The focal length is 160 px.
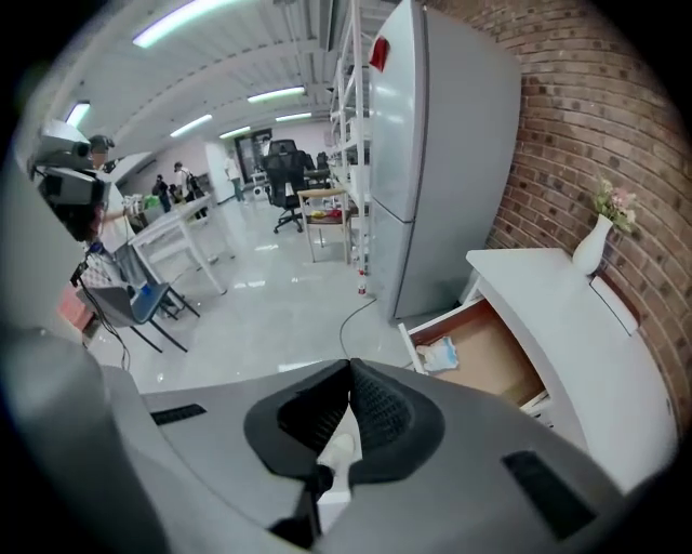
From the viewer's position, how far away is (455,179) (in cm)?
58.9

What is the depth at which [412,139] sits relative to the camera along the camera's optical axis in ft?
1.57

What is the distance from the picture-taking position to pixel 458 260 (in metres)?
0.94

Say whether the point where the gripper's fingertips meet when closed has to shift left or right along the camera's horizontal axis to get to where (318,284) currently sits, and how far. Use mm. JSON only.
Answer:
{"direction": "left", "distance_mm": 284}

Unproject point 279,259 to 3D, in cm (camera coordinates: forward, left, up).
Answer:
(196.2, 85.7, 22.3)

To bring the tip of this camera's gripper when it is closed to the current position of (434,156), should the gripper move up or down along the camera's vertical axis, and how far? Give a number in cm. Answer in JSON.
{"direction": "up", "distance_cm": 52.6}

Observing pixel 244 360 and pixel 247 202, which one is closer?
pixel 244 360

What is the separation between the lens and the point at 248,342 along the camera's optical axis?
1106 mm

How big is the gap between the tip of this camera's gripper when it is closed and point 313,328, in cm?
118.9

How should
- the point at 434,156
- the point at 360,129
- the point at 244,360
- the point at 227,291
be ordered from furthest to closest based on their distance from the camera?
the point at 227,291
the point at 244,360
the point at 360,129
the point at 434,156

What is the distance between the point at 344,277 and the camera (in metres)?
1.67

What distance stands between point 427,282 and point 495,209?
0.63 m

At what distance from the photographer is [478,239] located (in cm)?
86.6

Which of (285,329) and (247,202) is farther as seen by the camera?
(247,202)

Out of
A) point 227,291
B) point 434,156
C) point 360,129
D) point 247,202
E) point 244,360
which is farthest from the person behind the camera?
point 247,202

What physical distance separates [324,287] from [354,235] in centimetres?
77.2

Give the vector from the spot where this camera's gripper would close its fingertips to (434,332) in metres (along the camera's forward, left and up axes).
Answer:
(0.399, -0.299, -0.137)

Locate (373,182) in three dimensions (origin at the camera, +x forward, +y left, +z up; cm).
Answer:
(99.7, -17.0, 62.9)

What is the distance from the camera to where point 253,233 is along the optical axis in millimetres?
2628

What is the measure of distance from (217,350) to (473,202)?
76.98 inches

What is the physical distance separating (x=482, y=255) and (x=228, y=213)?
5.33m

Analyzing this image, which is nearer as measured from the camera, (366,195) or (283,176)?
(366,195)

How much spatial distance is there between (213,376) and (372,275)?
148.9cm

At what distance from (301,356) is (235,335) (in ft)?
2.00

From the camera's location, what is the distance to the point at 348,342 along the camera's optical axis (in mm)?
1122

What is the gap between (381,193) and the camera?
90.7 cm

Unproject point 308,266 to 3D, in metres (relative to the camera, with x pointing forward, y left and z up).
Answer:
(1.821, 0.443, 0.115)
